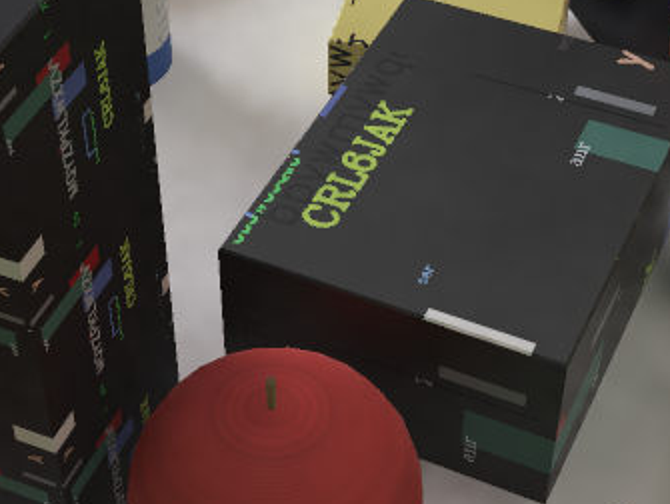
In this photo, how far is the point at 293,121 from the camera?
0.599 meters

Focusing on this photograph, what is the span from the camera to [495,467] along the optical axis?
1.536 feet

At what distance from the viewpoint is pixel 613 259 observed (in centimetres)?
45.5

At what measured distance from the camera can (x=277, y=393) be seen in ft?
1.326

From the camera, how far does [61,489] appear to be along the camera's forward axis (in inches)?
16.41
